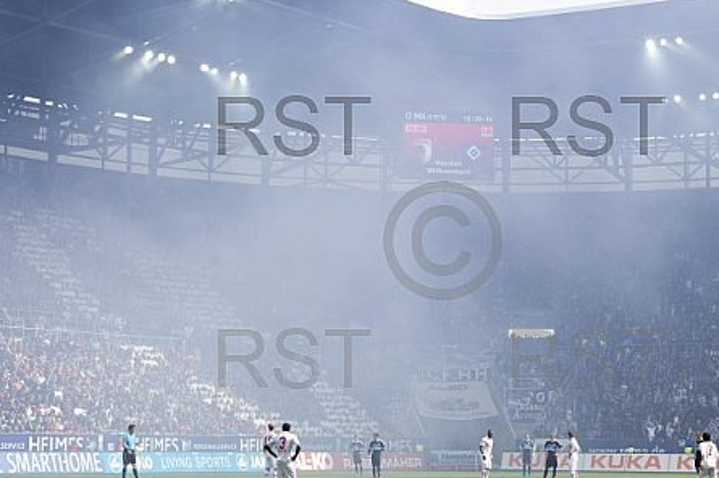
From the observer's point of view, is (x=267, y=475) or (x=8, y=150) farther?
(x=8, y=150)

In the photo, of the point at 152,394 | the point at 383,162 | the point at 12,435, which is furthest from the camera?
the point at 383,162

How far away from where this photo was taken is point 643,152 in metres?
77.9

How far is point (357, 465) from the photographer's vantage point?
194 ft

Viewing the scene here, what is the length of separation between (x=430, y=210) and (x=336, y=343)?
359 inches

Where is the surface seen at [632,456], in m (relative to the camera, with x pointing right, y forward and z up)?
(11.96, 63.09, -9.53)

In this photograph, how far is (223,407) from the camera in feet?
223

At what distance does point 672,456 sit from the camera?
61.9 m

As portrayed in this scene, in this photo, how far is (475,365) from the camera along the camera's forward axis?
245 ft

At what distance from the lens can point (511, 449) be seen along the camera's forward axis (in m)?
69.2

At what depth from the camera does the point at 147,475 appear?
55.6 meters

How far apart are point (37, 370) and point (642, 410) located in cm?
2843

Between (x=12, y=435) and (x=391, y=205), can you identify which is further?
(x=391, y=205)

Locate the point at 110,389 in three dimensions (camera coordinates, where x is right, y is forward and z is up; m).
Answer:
(-10.85, 64.17, -6.60)

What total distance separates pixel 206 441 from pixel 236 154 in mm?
20367

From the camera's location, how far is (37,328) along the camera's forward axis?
6479cm

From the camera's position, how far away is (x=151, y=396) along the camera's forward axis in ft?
215

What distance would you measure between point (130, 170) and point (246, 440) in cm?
1862

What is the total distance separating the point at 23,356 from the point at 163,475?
10302 millimetres

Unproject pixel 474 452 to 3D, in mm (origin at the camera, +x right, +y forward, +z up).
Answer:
(5413, 68344, -10105)

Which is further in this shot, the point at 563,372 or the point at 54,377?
the point at 563,372

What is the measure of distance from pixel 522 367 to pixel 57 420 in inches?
1004

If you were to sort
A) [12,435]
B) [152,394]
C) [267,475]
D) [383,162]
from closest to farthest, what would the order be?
1. [267,475]
2. [12,435]
3. [152,394]
4. [383,162]
